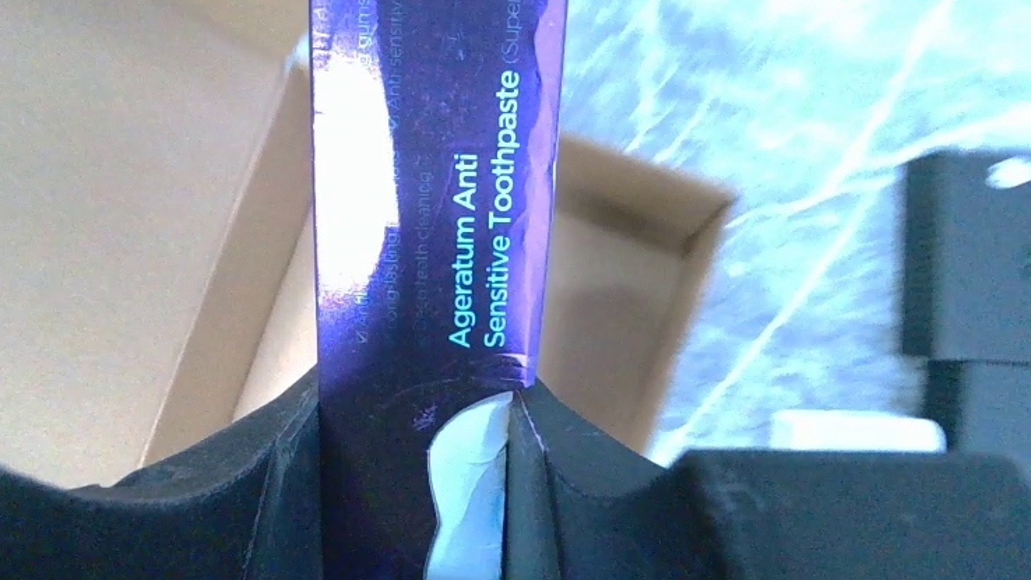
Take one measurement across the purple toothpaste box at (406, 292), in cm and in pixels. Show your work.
Physical span ≈ 4.0 cm
Opposite edges: (317, 292), (542, 292)
Apparent span = 542 − 317 = 225 px
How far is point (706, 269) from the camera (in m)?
0.305
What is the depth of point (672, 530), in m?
0.042
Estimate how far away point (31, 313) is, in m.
0.299
